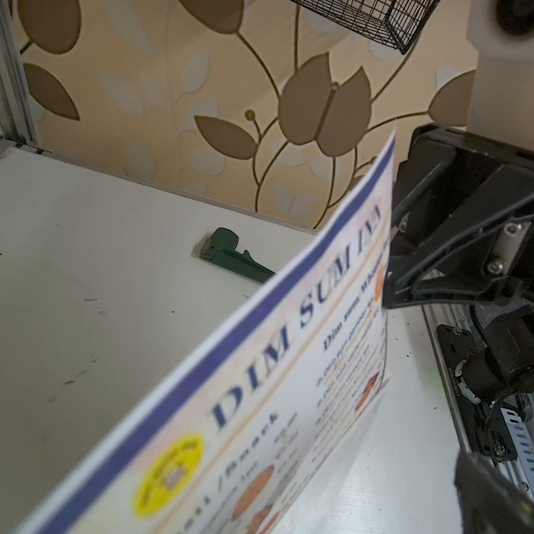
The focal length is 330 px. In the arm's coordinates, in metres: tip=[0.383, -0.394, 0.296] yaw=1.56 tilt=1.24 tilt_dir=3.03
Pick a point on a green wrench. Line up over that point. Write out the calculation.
Green wrench: pixel (228, 251)
Going straight down, the gripper lands at: (267, 498)
Error right in the picture ≈ -0.030 m
Error up in the picture ≈ 0.341 m
Picture right, in the arm's axes = (cos(yaw), sin(yaw)) = (cos(1.56), sin(1.56)) = (0.011, 1.000)
Picture up, in the arm's axes = (-sin(yaw), cos(yaw)) = (-1.000, 0.011)
Move = error right · picture right + error up · picture up = -0.030 · (0.011, 1.000) + 0.341 · (-1.000, 0.011) = (-0.341, -0.026) m
New position = tip + move = (0.383, -0.394) + (-0.341, -0.026) = (0.042, -0.420) m
Distance to move = √((-0.341)² + (-0.026)²) = 0.342 m
Lined up already (within 0.02 m)? 0.342 ≥ 0.02, so no
